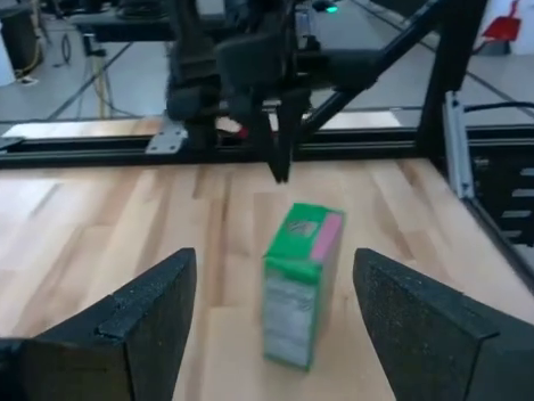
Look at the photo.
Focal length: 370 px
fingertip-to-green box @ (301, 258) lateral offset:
0.03 meters right
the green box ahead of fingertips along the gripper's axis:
0.12 meters
